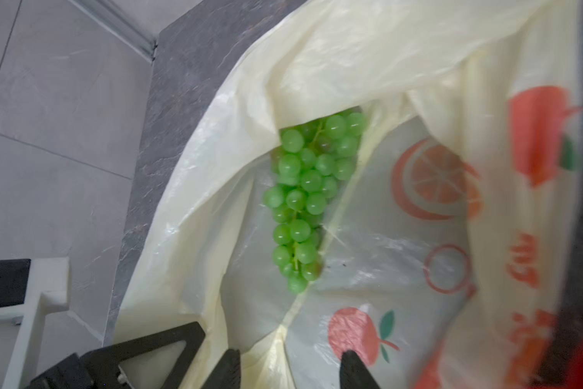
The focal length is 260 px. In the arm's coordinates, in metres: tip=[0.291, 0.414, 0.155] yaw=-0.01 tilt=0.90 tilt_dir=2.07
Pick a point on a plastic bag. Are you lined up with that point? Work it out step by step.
Plastic bag: pixel (451, 216)
Going straight down, the gripper lands at: (378, 324)
Offset right in the image ≈ 0.062 m
Offset up in the image ≈ 0.075 m
Image right, in the arm's axes = (cos(yaw), sin(yaw)) = (cos(-0.01), sin(-0.01)) = (1.000, -0.010)
Image up, in the arm's axes = (-sin(yaw), cos(yaw)) = (0.010, 1.000)
Move = offset right · image right + offset up · image up = 0.062 · (1.000, -0.010) + 0.075 · (0.010, 1.000) = (0.063, 0.074) m
Goal = tip + move = (0.291, 0.414) + (0.063, 0.074) = (0.354, 0.488) m
Length of the move = √(0.063² + 0.074²) = 0.097 m
Lined up (within 0.02 m)? 0.097 ≥ 0.02, so no
